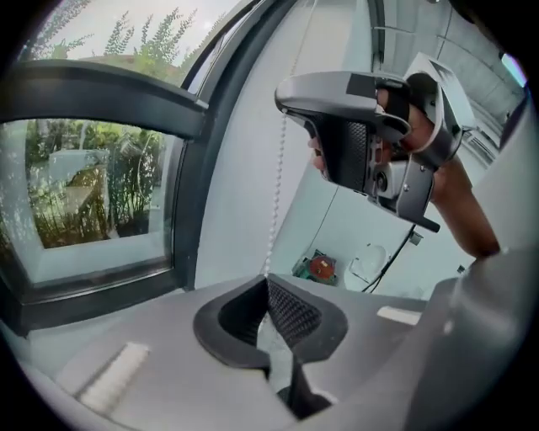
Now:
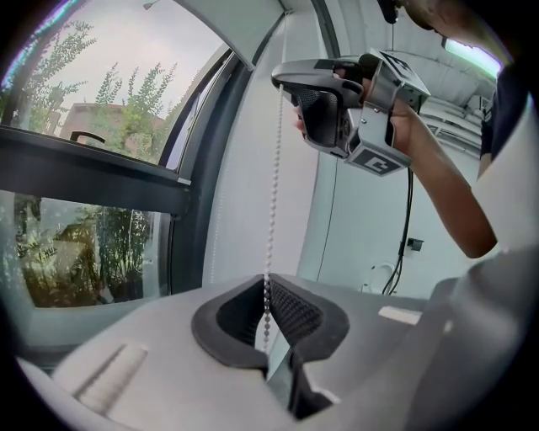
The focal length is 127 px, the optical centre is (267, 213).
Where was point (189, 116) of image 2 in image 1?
[213, 52]
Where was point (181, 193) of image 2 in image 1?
[198, 116]
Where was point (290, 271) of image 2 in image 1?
[291, 185]
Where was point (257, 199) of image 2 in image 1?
[270, 122]
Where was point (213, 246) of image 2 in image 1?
[221, 168]
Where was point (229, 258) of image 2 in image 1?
[235, 178]
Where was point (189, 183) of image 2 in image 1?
[207, 106]
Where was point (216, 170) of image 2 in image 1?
[234, 98]
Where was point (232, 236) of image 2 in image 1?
[240, 157]
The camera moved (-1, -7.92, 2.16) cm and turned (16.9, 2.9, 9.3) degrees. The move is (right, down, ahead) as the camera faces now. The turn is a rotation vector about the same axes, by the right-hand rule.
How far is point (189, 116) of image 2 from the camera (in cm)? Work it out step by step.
Same point in image 1: (213, 52)
Lens distortion: too large to triangulate
Estimated depth ≈ 32.5 cm
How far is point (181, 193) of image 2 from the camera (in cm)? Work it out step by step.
Same point in image 1: (198, 116)
Lens distortion: too large to triangulate
Estimated depth ≈ 27.1 cm
